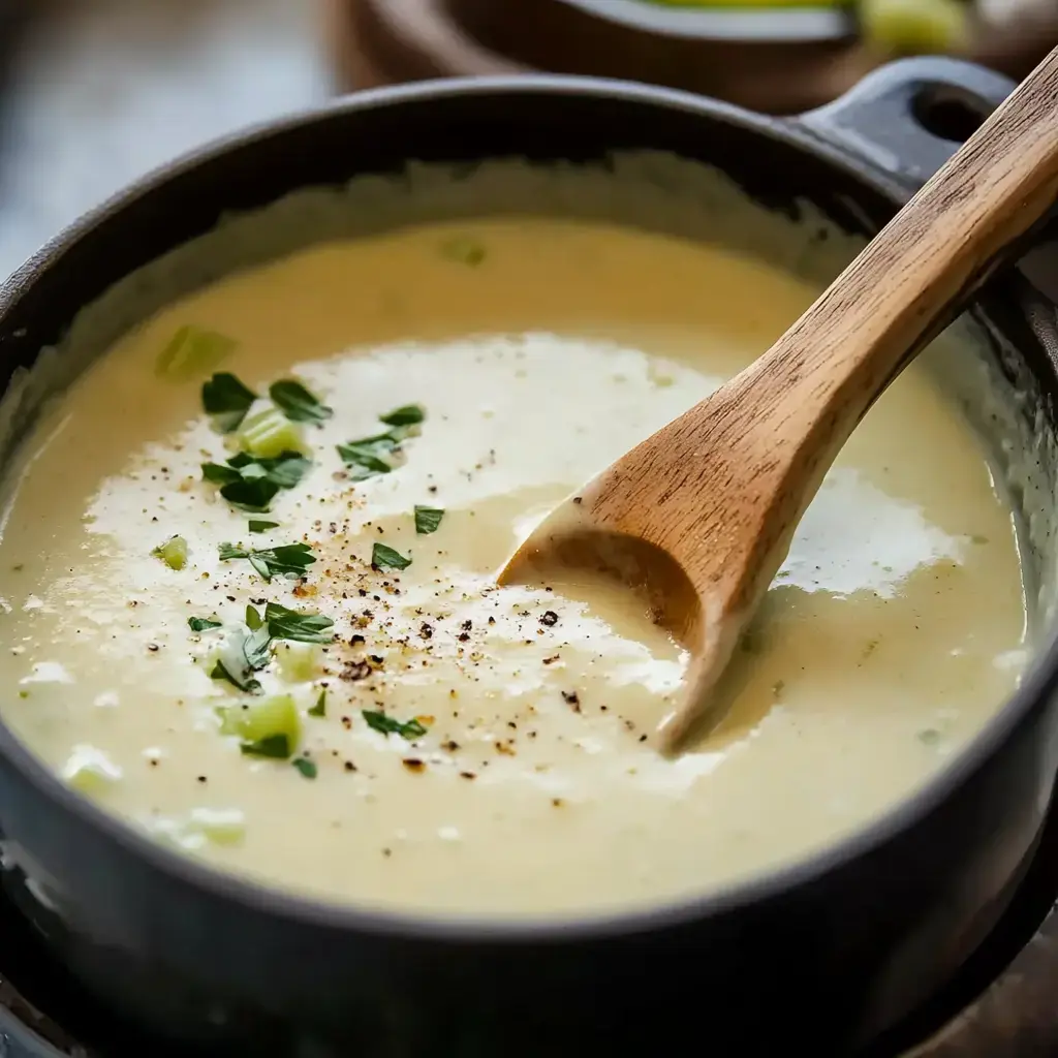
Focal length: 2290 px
| the diced celery piece at (192, 353) span across | 0.01 m |
| the green herb garnish at (256, 478) depth value | 0.46 m |
| measured depth of the handle hole in pot | 0.49 m |
